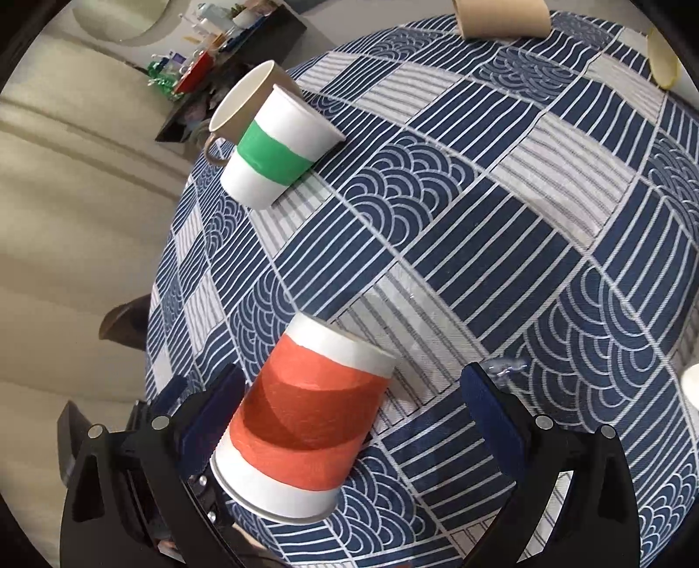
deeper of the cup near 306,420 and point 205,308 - point 205,308
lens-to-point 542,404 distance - 93 mm
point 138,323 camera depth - 406 mm
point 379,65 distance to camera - 205 mm
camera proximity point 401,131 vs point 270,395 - point 270,395
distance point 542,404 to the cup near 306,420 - 108 mm
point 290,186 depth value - 222 mm
